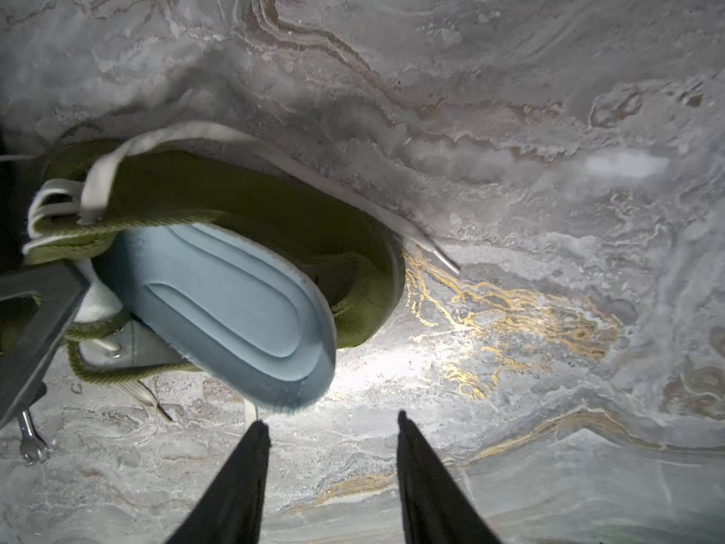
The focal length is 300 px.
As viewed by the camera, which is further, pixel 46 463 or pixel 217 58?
pixel 46 463

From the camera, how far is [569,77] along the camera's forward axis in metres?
0.158

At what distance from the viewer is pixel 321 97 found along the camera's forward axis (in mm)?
175

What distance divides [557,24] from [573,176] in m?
0.068

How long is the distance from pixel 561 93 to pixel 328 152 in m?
0.122

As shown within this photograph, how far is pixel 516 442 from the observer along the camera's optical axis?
0.207 m

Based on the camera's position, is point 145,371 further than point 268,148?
No

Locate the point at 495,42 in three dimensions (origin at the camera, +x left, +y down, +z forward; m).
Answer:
(-0.066, -0.108, 0.159)

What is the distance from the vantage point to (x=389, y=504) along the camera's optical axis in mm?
232

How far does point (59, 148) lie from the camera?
0.206 metres

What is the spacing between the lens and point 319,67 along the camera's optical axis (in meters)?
0.172

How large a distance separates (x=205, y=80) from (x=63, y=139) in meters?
0.127

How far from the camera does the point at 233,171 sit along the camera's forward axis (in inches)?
7.10

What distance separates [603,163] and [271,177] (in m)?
0.179

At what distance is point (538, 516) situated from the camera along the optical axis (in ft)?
0.708

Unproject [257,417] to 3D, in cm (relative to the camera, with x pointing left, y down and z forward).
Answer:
(8.3, 10.6, 23.3)

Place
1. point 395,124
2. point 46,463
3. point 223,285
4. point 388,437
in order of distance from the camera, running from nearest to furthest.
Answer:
point 223,285
point 395,124
point 388,437
point 46,463
